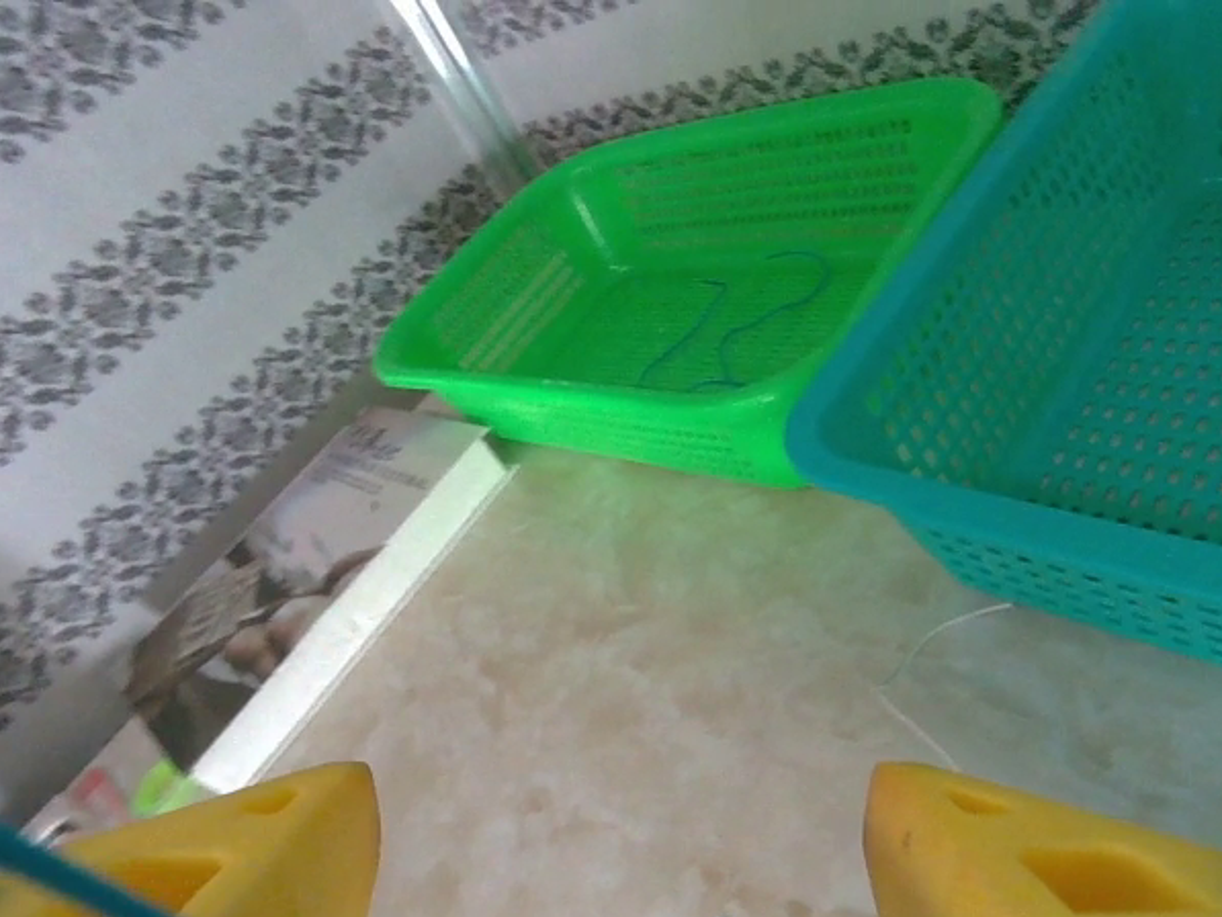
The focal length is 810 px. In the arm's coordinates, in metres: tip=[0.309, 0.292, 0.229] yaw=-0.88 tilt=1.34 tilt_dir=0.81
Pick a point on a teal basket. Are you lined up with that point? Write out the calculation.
Teal basket: at (1049, 394)
Where the gripper would land if it went straight down: below the image
Error right in the image ≈ 0.124 m
Error up in the image ≈ 0.262 m
Image right, in the arm's axes = (cos(yaw), sin(yaw)) = (cos(-0.88), sin(-0.88)) = (0.637, -0.771)
Image up, in the arm's axes = (-sin(yaw), cos(yaw)) = (0.771, 0.637)
Move = error right × image right + error up × image up = 0.124 × (0.637, -0.771) + 0.262 × (0.771, 0.637) = (0.281, 0.071) m
New position = tip + move = (0.309, 0.292) + (0.281, 0.071) = (0.590, 0.363) m
Length of the move = √(0.281² + 0.071²) = 0.290 m
Lined up (within 0.02 m)? 0.290 ≥ 0.02, so no
